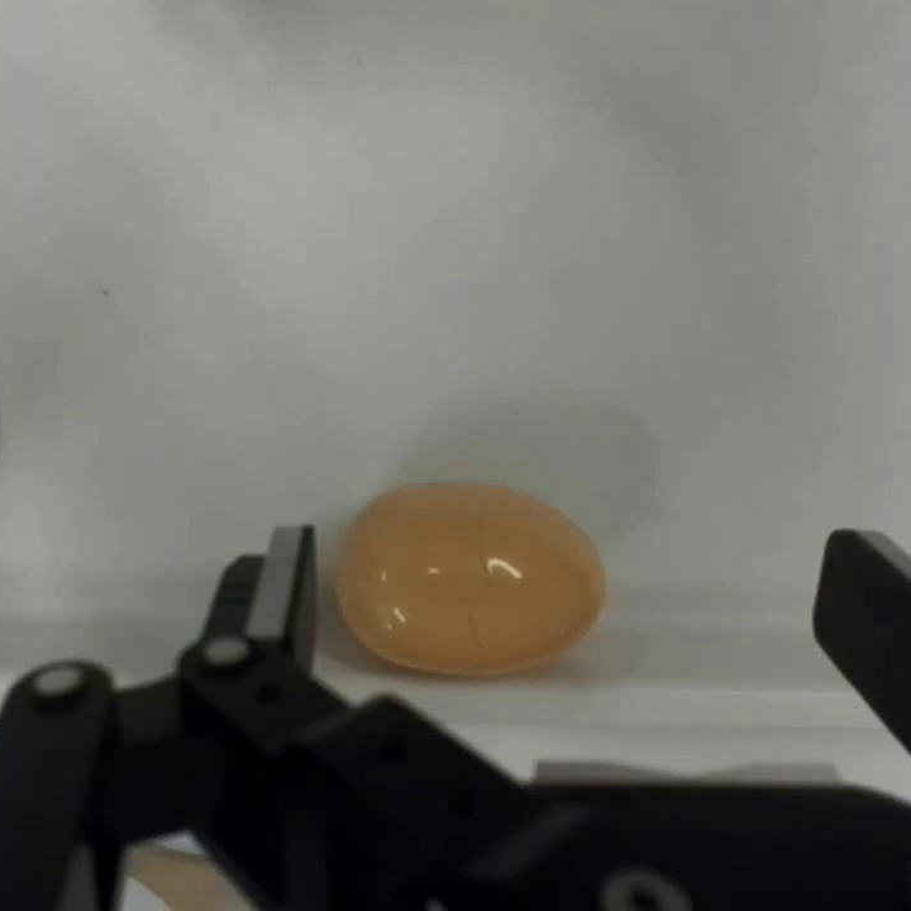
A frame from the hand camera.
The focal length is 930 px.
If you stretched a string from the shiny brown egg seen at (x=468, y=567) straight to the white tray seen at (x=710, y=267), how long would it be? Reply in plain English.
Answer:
The straight-line distance between the shiny brown egg seen at (x=468, y=567) and the white tray seen at (x=710, y=267) is 9.5 cm.
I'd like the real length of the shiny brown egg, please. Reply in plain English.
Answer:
In real life, the shiny brown egg is about 5.9 cm long.
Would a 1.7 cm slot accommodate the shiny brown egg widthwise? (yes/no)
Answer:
No
